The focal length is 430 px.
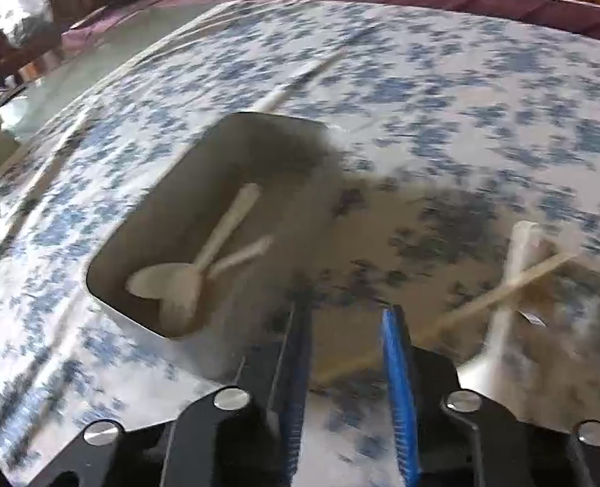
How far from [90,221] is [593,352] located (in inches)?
17.51

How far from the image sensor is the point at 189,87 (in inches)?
21.46

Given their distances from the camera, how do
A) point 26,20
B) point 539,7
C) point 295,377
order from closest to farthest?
point 295,377
point 539,7
point 26,20

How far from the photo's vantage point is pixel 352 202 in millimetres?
347

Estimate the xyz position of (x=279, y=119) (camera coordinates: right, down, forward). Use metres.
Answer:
(-0.018, -0.105, 0.356)

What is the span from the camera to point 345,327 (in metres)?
0.275

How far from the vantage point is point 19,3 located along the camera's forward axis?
54.77 inches

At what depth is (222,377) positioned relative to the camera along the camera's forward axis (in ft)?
0.871

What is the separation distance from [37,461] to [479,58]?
62.1 cm

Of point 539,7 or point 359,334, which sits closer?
point 359,334

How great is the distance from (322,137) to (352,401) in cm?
20.6

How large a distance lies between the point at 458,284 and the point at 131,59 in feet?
2.213

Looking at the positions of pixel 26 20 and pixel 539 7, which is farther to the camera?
pixel 26 20

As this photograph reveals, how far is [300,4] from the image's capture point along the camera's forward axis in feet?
2.283

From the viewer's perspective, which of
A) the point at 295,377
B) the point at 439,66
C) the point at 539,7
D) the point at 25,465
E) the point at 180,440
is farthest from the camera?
the point at 539,7

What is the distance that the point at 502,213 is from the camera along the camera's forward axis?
0.309 m

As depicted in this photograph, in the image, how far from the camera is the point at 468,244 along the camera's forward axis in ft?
0.974

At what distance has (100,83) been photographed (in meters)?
0.632

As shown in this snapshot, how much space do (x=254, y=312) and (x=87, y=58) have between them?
0.771m

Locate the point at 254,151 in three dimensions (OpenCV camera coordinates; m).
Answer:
(-0.043, -0.084, 0.389)

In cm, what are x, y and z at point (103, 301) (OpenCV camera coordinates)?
(-12.6, 3.9, 25.4)

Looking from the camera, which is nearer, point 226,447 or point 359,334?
point 226,447

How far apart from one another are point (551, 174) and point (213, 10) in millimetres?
732
